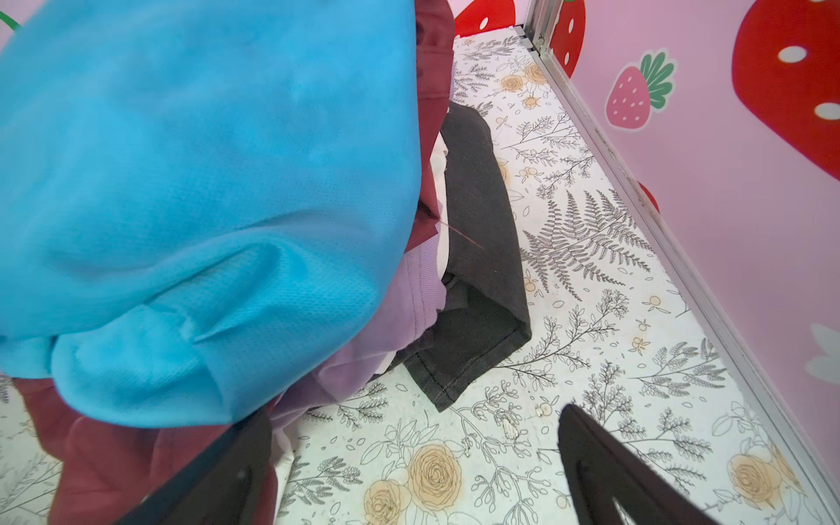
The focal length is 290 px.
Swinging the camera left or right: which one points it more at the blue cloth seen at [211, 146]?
left

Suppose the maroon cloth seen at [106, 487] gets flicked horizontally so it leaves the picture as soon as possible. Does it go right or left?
left

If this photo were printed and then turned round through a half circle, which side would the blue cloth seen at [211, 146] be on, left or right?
right

